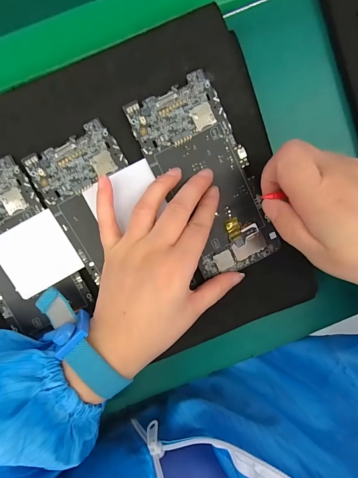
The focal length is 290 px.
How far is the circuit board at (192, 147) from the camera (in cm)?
23.8
